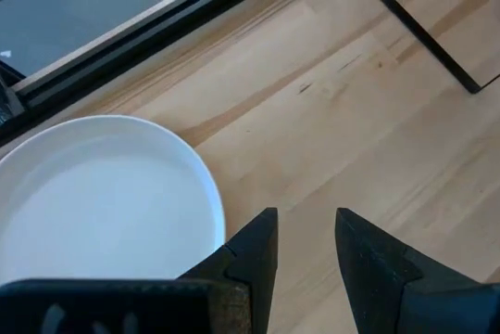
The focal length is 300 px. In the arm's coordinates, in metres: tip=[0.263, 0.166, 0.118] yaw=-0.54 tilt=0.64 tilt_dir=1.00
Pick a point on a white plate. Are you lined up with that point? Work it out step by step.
White plate: at (97, 213)
Going straight down, the gripper lands at: (293, 243)
Error right in the picture ≈ -0.152 m
Error up in the picture ≈ 0.021 m
Picture right, in the arm's axes = (cos(yaw), sin(yaw)) = (cos(-0.54), sin(-0.54)) = (0.858, -0.514)
Picture up, in the arm's axes = (-sin(yaw), cos(yaw)) = (0.514, 0.858)
Move = error right * picture right + error up * picture up = -0.152 * (0.858, -0.514) + 0.021 * (0.514, 0.858) = (-0.120, 0.096) m
Target = tip + move = (0.263, 0.166) + (-0.120, 0.096) = (0.143, 0.262) m
Length of the move = sqrt((-0.120)^2 + 0.096^2) = 0.154 m
Lined up (within 0.02 m)? 0.154 >= 0.02, so no
